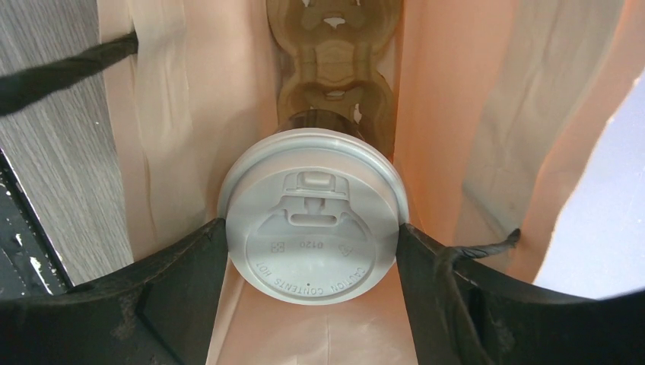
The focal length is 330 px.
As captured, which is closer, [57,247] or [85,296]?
[85,296]

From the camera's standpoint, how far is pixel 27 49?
0.695ft

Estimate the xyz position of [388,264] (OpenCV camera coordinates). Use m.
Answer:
(0.031, 0.034, 0.145)

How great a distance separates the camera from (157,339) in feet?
0.27

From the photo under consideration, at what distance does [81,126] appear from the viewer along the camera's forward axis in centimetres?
24.2

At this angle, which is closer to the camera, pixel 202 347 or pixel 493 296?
pixel 493 296

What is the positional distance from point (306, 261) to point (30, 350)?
4.12 inches

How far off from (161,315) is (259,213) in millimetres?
58

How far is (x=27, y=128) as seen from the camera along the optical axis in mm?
223

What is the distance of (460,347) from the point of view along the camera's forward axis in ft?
0.27

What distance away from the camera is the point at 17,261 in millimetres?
241

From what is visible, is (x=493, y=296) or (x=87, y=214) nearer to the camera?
(x=493, y=296)

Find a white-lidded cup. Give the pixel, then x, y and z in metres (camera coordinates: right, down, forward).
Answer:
[319, 221], at (0.001, 0.015, 0.138)

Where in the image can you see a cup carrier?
(335,45)

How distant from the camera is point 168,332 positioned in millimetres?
87

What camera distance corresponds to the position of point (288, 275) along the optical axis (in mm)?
149

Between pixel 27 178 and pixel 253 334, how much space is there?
0.666 feet

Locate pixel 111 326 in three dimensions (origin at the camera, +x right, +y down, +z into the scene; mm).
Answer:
(-40, 27, 62)

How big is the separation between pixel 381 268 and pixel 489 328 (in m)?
0.08
